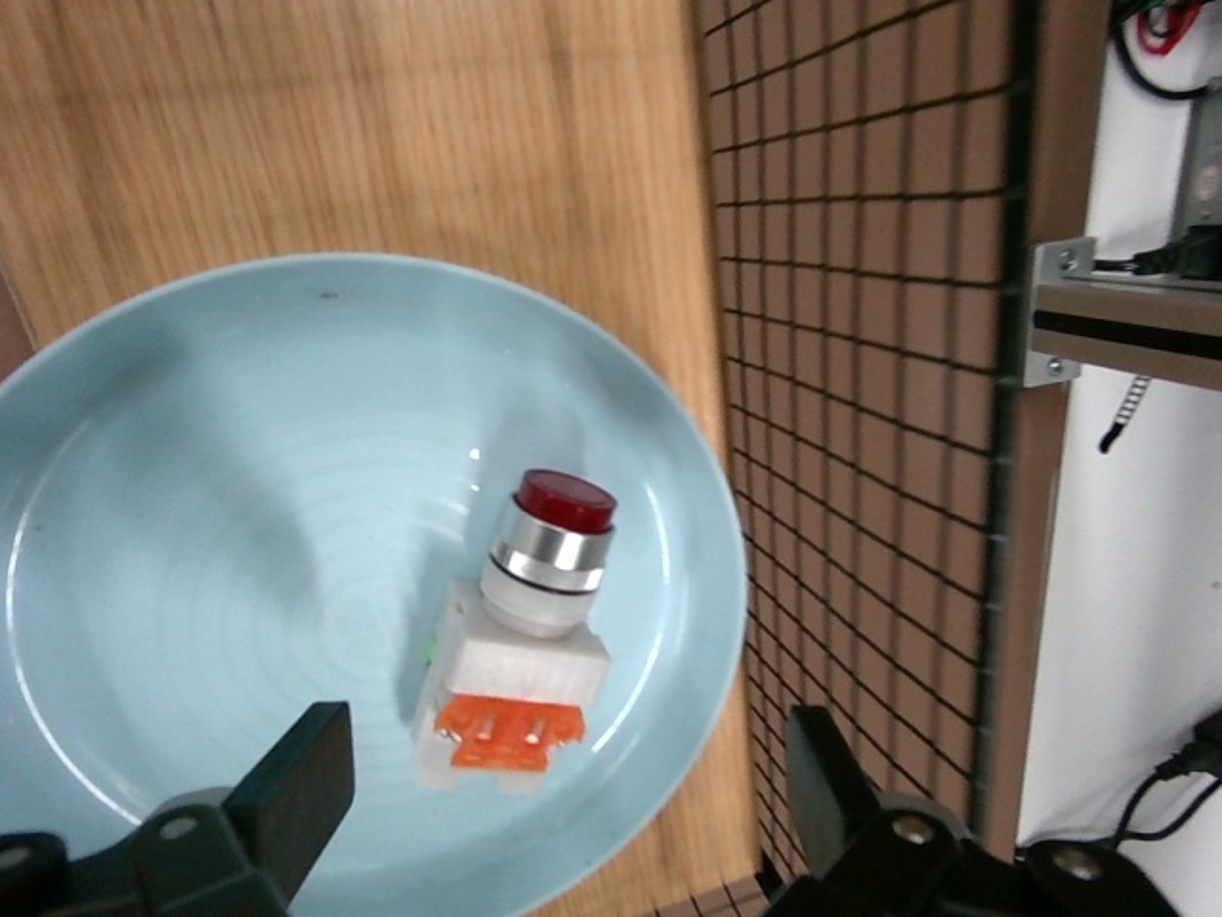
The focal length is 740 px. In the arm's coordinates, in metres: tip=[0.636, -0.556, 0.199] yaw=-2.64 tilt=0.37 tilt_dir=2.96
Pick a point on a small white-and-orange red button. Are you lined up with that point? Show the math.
Small white-and-orange red button: pixel (522, 642)
Where the gripper would land: (552, 697)
Offset right in the picture: about -0.006 m
Offset up in the picture: about 0.016 m
Picture right, in the arm's axes = (cos(yaw), sin(yaw)) = (cos(-2.64), sin(-2.64)) = (-0.877, -0.481)
Picture up, in the arm's axes = (-sin(yaw), cos(yaw)) = (0.481, -0.877)
Move = offset right * picture right + offset up * picture up = -0.006 * (-0.877, -0.481) + 0.016 * (0.481, -0.877) = (0.013, -0.011) m
New position = tip + move = (0.636, -0.556) + (0.013, -0.011) = (0.649, -0.567) m
Distance to move = sqrt(0.013^2 + (-0.011)^2) = 0.017 m
Lined up (within 0.02 m)? 0.017 < 0.02, so yes
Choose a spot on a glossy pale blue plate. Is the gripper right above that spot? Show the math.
Glossy pale blue plate: pixel (172, 518)
Where the gripper would land: (552, 697)
Offset right in the picture: about -0.081 m
Offset up in the picture: about 0.048 m
Picture right, in the arm's axes = (cos(yaw), sin(yaw)) = (cos(-2.64), sin(-2.64)) = (-0.877, -0.481)
Picture up, in the arm's axes = (-sin(yaw), cos(yaw)) = (0.481, -0.877)
Move = offset right * picture right + offset up * picture up = -0.081 * (-0.877, -0.481) + 0.048 * (0.481, -0.877) = (0.094, -0.003) m
New position = tip + move = (0.636, -0.556) + (0.094, -0.003) = (0.730, -0.559) m
Distance to move = sqrt(0.094^2 + (-0.003)^2) = 0.094 m
Lined up (within 0.02 m)? 0.094 >= 0.02, so no
